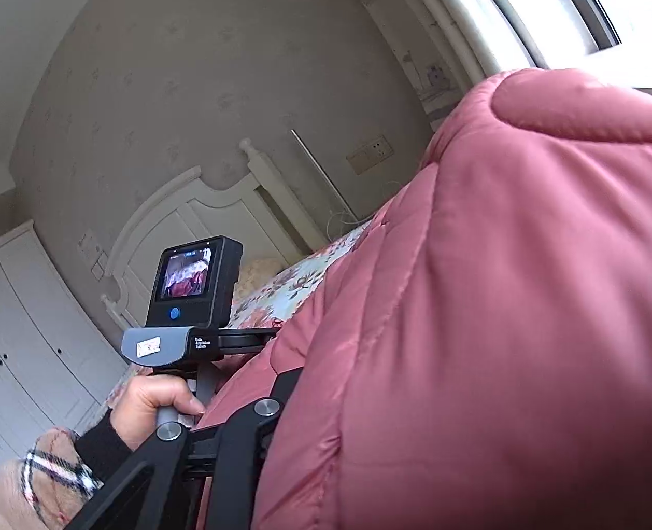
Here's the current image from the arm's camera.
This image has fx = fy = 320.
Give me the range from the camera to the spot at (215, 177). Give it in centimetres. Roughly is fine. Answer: 132 centimetres, roughly.
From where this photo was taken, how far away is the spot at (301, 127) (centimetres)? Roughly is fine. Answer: About 118 centimetres.
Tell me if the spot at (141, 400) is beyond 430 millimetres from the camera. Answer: No.
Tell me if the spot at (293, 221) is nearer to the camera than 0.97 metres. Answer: No.
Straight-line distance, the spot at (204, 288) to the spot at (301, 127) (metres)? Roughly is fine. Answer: It's about 1.10 metres.
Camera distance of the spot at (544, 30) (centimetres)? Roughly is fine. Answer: Somewhere near 49 centimetres.
